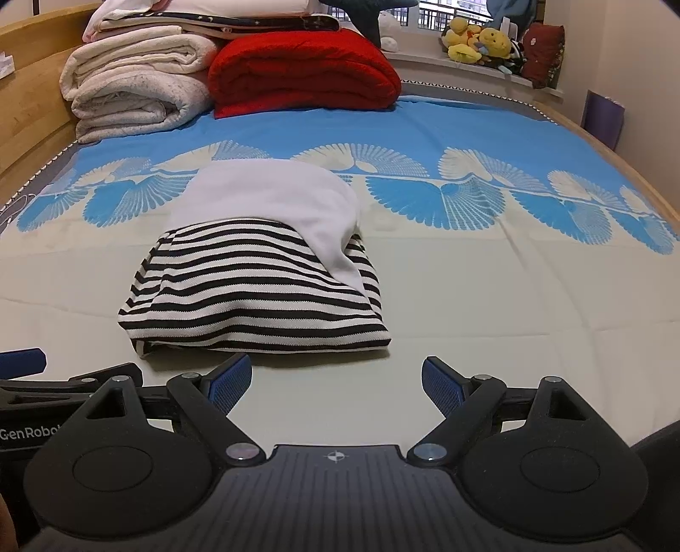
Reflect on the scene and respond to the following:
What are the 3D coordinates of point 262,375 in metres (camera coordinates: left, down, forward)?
(0.070, 0.083, 0.282)

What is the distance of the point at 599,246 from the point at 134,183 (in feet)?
3.040

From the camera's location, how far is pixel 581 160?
734 mm

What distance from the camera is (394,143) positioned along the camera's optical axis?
2.184ft

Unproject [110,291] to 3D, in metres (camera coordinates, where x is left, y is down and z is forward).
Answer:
(0.305, 0.008, 0.348)

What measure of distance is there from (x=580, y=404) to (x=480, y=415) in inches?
1.29

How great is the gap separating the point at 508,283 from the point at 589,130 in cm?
133.0

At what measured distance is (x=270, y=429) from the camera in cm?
24.7

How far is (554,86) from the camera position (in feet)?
3.579

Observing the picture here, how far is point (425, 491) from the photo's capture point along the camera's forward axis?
0.149 feet

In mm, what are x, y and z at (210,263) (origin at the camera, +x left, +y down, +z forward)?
(117, -20, 276)

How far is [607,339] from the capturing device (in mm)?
302

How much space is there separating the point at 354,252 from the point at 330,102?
71.0 cm

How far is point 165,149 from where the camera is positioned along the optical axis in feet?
2.202

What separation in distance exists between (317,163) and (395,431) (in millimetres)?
500

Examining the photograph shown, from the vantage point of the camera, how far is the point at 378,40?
843 mm

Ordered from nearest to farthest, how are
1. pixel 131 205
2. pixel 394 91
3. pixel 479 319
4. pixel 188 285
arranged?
pixel 188 285 → pixel 479 319 → pixel 131 205 → pixel 394 91

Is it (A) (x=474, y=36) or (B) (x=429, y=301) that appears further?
(A) (x=474, y=36)

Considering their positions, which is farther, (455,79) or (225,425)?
(455,79)

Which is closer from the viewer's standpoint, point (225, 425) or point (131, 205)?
point (225, 425)

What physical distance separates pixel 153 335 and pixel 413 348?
248 millimetres

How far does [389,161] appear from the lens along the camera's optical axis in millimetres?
598

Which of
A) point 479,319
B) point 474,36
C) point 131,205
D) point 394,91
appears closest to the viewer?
point 479,319
